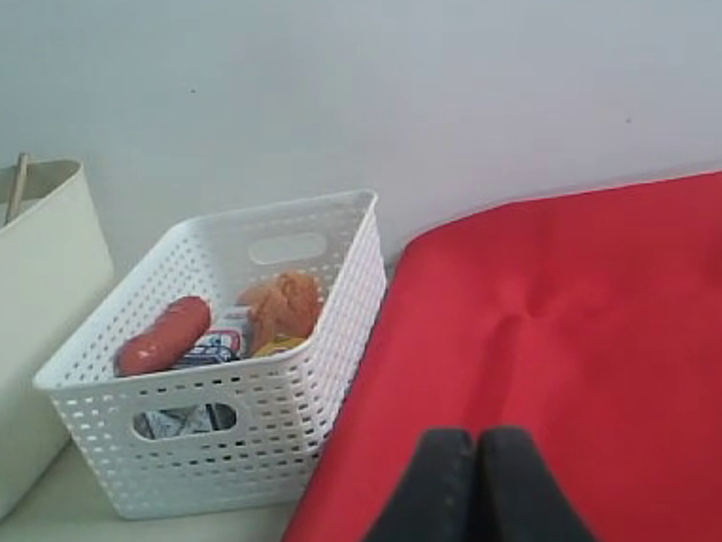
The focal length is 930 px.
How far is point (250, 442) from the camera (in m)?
0.467
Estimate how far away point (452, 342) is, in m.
0.568
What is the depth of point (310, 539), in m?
0.413
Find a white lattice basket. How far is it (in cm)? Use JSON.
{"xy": [286, 397], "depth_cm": 45.1}
